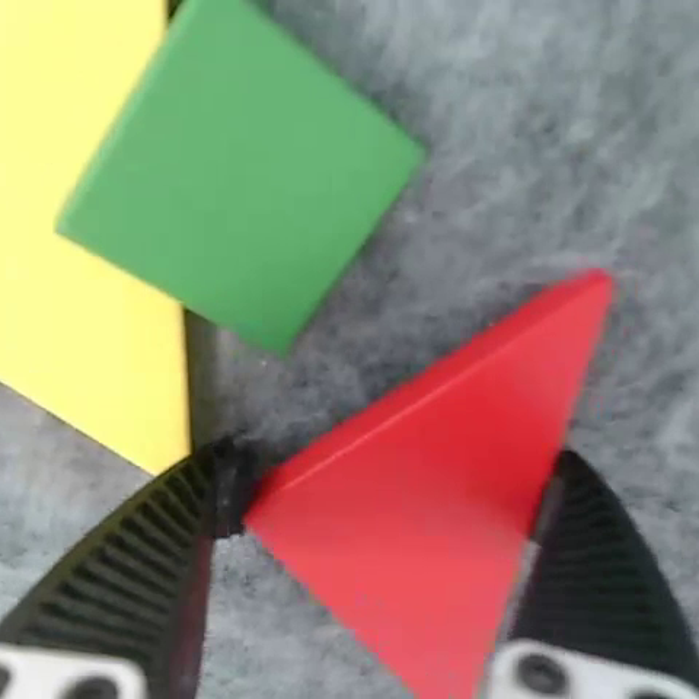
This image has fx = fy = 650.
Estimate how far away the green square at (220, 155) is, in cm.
8.4
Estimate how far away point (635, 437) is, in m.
0.114
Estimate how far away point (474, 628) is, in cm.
12.6
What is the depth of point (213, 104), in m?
0.081
